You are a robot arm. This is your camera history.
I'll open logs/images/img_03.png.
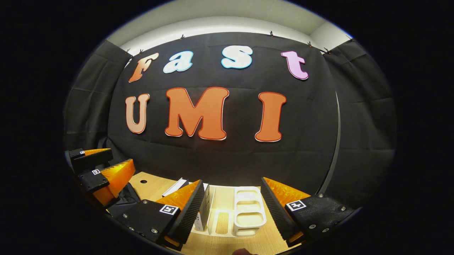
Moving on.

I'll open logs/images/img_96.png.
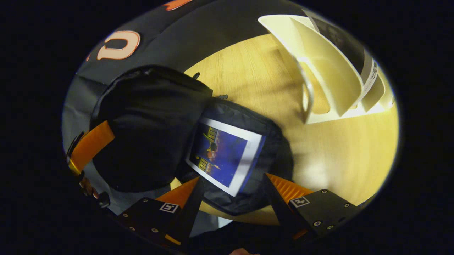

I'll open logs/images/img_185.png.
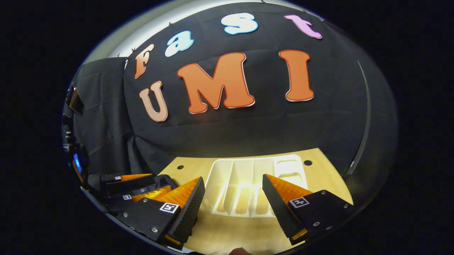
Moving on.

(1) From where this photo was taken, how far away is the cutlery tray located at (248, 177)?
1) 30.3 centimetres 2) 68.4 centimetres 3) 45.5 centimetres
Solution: 3) 45.5 centimetres
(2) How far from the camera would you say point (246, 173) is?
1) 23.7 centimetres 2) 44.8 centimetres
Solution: 2) 44.8 centimetres
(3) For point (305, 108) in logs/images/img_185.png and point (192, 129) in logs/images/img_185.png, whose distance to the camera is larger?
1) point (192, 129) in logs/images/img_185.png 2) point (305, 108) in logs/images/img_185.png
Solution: 1) point (192, 129) in logs/images/img_185.png
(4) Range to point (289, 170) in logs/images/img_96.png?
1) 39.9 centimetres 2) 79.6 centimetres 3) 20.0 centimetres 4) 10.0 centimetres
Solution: 3) 20.0 centimetres
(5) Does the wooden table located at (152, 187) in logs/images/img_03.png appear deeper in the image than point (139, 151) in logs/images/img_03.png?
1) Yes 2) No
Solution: 2) No
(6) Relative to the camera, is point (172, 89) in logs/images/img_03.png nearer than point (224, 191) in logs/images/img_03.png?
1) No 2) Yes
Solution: 1) No
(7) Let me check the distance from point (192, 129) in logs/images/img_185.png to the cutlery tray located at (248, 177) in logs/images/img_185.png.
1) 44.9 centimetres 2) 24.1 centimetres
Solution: 1) 44.9 centimetres
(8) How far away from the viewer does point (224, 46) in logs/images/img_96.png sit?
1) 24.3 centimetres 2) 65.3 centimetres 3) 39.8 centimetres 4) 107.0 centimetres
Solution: 3) 39.8 centimetres
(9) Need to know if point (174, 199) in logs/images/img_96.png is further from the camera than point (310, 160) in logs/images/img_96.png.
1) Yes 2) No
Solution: 2) No
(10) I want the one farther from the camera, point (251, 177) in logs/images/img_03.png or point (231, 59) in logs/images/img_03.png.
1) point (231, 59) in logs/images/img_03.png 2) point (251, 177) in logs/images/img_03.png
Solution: 2) point (251, 177) in logs/images/img_03.png
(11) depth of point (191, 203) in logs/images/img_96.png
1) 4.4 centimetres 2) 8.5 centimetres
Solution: 2) 8.5 centimetres
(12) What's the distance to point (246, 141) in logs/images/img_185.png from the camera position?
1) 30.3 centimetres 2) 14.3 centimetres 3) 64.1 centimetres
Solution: 3) 64.1 centimetres
